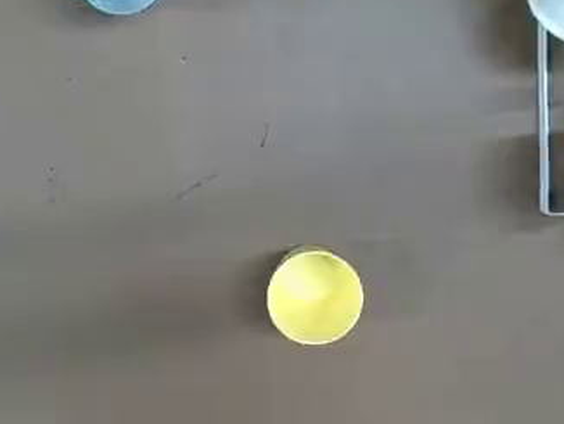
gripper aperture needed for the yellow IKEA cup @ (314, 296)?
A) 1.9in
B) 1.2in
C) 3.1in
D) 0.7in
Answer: C)
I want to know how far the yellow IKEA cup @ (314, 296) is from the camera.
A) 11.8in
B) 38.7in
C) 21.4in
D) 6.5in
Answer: C)
